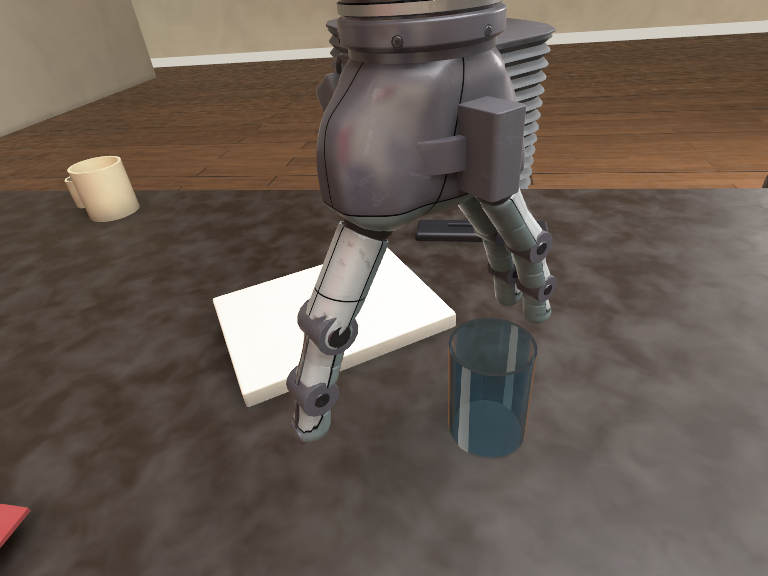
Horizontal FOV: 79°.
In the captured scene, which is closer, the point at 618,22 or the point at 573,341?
the point at 573,341

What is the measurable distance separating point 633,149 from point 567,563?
2335mm

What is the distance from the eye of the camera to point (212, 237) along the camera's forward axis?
0.794m

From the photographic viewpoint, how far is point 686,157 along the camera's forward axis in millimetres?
2104

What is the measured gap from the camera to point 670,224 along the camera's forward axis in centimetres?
71.0

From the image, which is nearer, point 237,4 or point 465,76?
point 465,76

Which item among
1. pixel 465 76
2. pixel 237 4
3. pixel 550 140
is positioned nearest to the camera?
pixel 465 76

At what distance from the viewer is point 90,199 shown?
856 millimetres

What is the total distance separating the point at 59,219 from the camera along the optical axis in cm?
90.7

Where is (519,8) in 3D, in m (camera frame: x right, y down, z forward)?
(1.519, -3.134, 5.271)

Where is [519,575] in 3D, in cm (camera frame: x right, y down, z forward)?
(9.5, 20.1, 32.9)

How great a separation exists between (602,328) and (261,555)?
0.413 metres

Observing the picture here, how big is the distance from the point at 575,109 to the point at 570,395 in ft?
9.314

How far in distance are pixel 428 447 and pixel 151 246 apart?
23.61 inches

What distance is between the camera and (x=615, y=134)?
2.424m

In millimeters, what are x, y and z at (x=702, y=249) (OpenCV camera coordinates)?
(439, -53, 647)

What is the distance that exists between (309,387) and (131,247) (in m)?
0.707

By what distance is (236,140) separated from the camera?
9.402 ft

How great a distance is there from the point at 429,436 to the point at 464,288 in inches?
9.39

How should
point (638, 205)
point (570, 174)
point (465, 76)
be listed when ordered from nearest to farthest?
point (465, 76) → point (638, 205) → point (570, 174)

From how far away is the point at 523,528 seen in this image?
35.5cm

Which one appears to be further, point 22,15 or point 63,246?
point 22,15

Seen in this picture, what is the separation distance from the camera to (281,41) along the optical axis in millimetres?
5903
